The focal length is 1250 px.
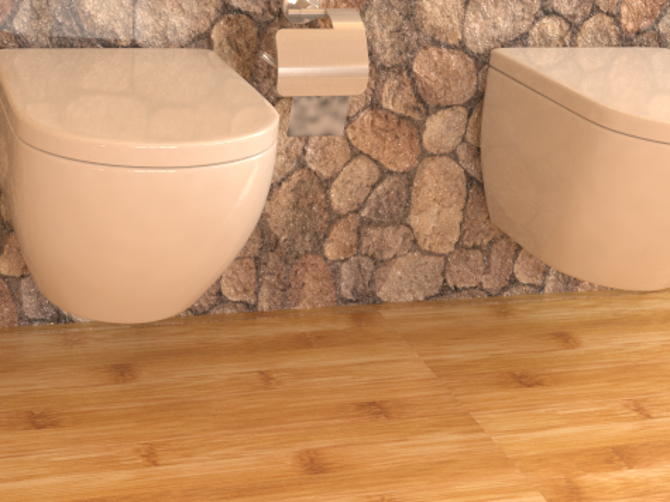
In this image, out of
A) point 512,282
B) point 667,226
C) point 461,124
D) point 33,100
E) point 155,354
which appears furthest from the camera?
point 512,282

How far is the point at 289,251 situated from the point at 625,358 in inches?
25.0

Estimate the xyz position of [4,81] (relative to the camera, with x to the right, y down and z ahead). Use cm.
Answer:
(-48, -25, 178)

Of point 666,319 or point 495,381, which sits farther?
point 666,319

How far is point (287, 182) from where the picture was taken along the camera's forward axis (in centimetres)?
222

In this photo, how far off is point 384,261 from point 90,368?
602 millimetres

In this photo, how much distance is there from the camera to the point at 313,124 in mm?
2046

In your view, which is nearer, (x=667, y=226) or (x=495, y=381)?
(x=667, y=226)

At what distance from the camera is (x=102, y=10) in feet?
6.52

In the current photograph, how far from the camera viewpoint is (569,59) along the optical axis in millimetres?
2212

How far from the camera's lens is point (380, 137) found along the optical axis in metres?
2.25

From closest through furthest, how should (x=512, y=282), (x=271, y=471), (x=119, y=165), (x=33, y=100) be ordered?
(x=119, y=165) → (x=33, y=100) → (x=271, y=471) → (x=512, y=282)

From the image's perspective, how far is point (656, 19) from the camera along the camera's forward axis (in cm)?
236

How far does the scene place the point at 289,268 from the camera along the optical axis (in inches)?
90.2

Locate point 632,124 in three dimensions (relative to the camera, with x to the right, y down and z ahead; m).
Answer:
(0.44, -0.19, 1.91)

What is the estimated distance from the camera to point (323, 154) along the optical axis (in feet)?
7.30

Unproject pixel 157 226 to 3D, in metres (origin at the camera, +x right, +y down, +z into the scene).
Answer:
(-0.23, -0.03, 1.63)

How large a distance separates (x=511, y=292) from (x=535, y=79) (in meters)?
0.52

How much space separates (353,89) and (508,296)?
0.65 metres

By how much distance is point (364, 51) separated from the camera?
202 centimetres

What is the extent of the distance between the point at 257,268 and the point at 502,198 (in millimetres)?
461

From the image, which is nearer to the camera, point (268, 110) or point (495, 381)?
point (268, 110)

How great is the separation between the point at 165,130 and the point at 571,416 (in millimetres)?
876
